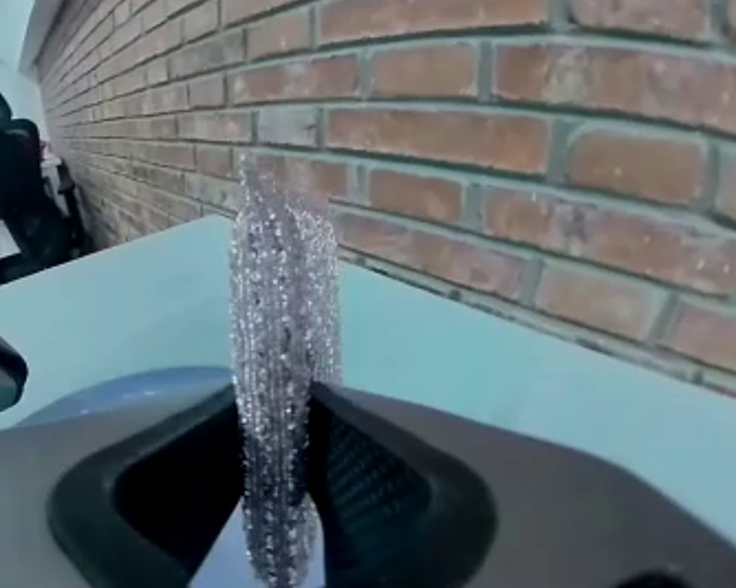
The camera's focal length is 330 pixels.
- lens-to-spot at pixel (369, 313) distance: 321 mm.
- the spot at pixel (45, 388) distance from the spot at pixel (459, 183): 390 mm.
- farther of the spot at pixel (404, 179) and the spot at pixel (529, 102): The spot at pixel (404, 179).
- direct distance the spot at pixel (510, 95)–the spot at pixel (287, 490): 293 mm.
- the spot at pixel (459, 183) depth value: 298 mm.
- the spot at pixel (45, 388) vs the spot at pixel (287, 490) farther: The spot at pixel (45, 388).
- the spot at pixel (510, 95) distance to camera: 240 mm.
